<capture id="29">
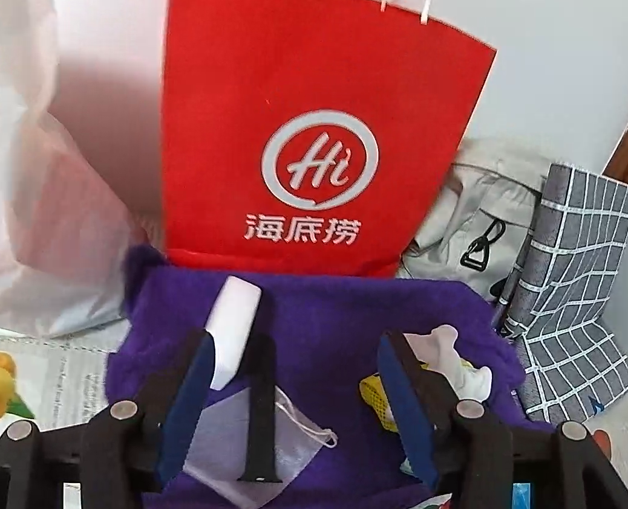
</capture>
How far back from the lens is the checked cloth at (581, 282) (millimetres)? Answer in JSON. {"estimate_mm": 391}
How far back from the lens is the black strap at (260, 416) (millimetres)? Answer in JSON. {"estimate_mm": 271}
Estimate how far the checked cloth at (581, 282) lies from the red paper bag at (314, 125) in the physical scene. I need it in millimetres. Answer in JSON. {"estimate_mm": 398}
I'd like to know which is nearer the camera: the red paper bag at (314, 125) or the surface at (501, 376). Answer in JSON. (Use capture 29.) {"estimate": "red paper bag at (314, 125)"}
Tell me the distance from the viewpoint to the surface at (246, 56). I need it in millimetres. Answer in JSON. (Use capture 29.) {"estimate_mm": 195}
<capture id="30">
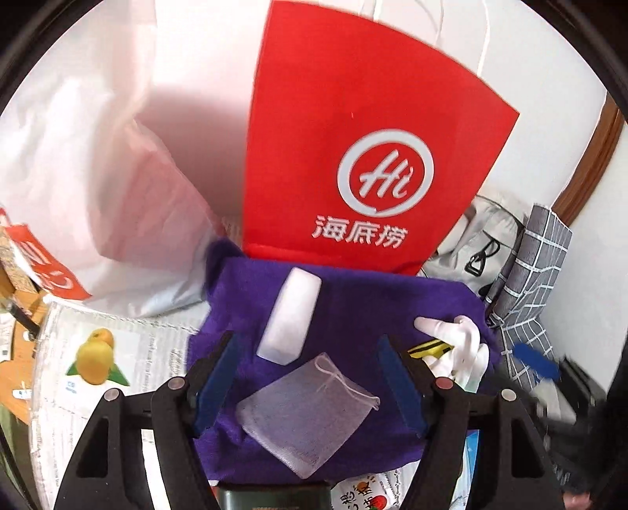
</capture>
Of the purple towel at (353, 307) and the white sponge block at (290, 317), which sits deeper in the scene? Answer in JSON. {"estimate": "purple towel"}
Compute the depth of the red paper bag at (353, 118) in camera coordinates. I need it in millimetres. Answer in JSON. {"estimate_mm": 139}
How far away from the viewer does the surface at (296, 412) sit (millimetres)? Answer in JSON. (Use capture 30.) {"estimate_mm": 186}
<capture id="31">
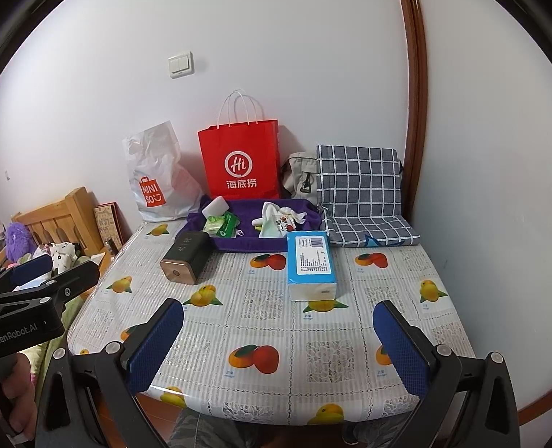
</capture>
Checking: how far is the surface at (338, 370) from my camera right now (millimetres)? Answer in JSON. {"estimate_mm": 286}
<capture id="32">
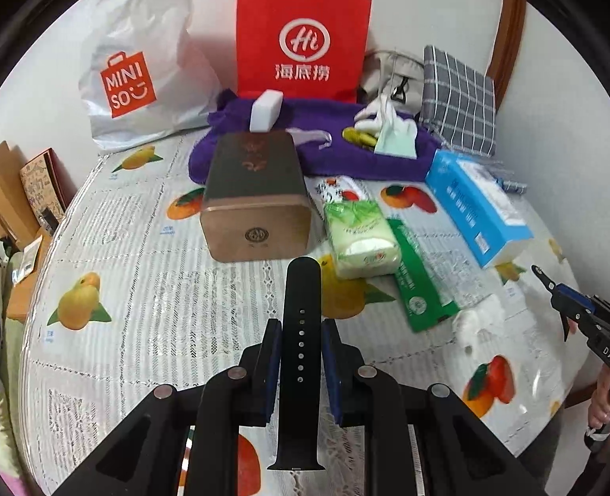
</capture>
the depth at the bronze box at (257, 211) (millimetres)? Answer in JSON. {"estimate_mm": 163}
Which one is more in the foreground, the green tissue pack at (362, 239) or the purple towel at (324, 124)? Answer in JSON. {"estimate": "green tissue pack"}
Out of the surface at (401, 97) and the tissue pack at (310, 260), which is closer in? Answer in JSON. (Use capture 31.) {"estimate": "tissue pack at (310, 260)"}
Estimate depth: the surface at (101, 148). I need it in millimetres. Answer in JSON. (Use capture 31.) {"estimate_mm": 726}
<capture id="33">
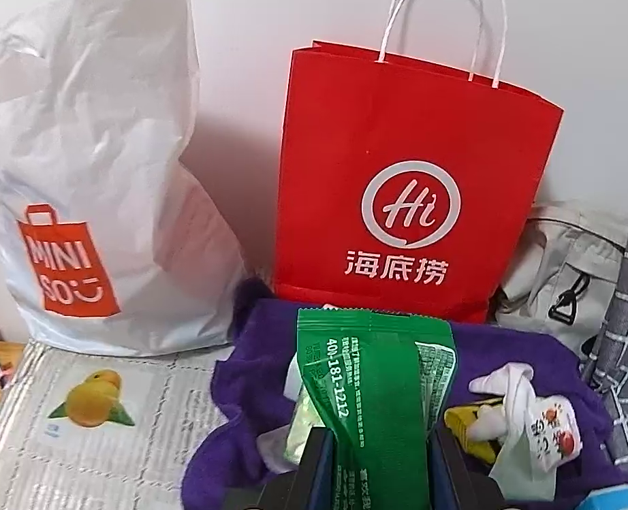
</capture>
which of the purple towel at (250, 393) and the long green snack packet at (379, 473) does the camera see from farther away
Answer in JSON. {"estimate": "purple towel"}
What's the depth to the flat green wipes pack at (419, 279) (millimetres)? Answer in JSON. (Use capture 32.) {"estimate_mm": 203}
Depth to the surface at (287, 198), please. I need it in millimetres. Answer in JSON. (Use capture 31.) {"estimate_mm": 754}
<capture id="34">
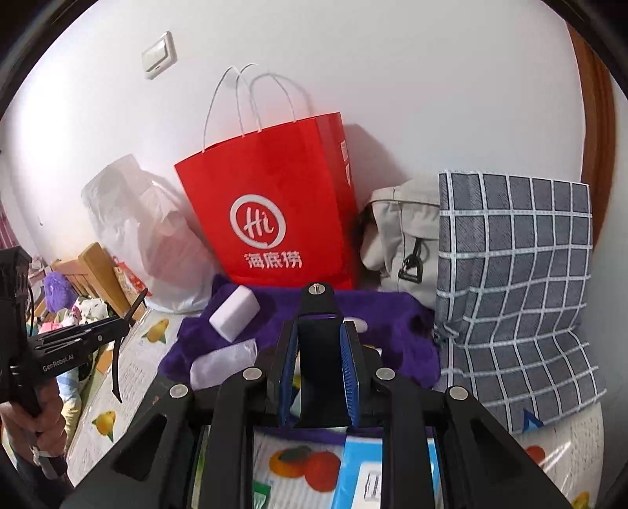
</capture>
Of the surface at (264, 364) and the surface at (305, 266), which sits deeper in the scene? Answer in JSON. {"estimate": "surface at (305, 266)"}
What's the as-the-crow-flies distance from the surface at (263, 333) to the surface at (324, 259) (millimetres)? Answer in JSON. {"estimate_mm": 151}
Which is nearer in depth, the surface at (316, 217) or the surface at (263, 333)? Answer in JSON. {"estimate": "surface at (316, 217)"}
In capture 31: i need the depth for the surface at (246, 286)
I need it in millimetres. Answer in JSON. {"estimate_mm": 456}
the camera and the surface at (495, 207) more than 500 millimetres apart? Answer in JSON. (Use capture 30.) {"estimate": false}
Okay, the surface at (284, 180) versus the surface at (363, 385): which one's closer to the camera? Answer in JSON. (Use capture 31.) {"estimate": "surface at (363, 385)"}
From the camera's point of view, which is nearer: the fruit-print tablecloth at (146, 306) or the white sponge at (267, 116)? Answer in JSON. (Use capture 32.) {"estimate": "fruit-print tablecloth"}
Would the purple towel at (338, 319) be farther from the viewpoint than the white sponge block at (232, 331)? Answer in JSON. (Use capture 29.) {"estimate": true}
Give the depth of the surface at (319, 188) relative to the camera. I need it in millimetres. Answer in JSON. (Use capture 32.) {"estimate_mm": 266}
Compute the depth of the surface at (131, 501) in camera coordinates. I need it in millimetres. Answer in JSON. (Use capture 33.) {"estimate_mm": 260}
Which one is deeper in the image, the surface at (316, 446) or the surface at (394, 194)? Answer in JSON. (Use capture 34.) {"estimate": "surface at (394, 194)"}
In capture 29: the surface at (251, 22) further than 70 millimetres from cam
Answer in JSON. {"estimate": true}
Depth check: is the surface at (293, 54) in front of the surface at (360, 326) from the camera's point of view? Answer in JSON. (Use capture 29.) {"estimate": true}
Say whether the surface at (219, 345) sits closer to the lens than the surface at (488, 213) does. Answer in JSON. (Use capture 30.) {"estimate": true}
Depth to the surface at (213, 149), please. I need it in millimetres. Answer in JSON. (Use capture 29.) {"estimate_mm": 238}
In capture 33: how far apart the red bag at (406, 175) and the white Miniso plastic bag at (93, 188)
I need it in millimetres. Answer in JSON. {"estimate_mm": 238}
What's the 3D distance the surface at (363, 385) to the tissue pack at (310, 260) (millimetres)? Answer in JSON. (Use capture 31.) {"estimate_mm": 253}
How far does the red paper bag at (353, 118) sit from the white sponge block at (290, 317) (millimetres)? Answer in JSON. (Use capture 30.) {"estimate_mm": 160}
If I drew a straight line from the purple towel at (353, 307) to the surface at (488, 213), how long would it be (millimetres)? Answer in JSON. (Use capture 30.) {"estimate_mm": 216}
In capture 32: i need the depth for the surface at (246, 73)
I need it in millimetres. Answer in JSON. {"estimate_mm": 335}
